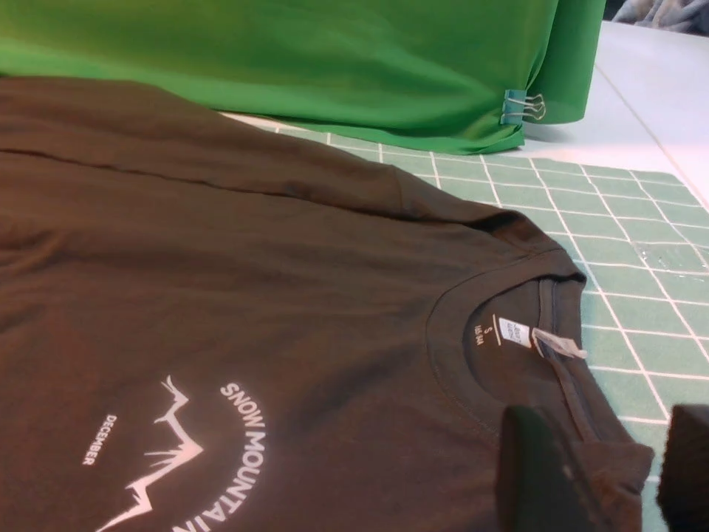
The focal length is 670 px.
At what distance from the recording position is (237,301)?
1.307 ft

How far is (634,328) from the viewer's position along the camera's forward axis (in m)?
0.427

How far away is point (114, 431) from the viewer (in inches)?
12.13

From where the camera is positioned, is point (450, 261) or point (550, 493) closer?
point (550, 493)

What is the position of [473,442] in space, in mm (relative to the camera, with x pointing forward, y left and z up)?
(325, -58, -86)

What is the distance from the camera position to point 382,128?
635 millimetres

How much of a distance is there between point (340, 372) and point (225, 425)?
68 millimetres

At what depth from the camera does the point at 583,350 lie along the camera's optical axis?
0.392m

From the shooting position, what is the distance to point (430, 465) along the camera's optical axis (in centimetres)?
31.0

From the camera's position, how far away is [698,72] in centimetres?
100.3

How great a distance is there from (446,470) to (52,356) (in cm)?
20.5

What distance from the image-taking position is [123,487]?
28.4 centimetres

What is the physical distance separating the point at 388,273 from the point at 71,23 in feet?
1.250

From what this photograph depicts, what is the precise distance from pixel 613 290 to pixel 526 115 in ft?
0.830

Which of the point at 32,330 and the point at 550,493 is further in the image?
the point at 32,330

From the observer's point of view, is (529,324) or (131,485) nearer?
(131,485)

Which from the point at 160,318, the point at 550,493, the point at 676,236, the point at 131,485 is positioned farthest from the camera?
the point at 676,236

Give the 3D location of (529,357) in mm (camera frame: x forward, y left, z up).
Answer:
(386, -101, -53)

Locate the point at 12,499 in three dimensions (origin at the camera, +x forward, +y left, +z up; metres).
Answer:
(0.274, 0.138, -0.094)

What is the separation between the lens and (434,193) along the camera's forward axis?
1.727 feet

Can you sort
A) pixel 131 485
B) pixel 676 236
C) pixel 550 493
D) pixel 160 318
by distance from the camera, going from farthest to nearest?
pixel 676 236 > pixel 160 318 > pixel 131 485 > pixel 550 493

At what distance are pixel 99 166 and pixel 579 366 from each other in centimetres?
37.3

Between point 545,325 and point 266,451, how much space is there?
0.197 metres
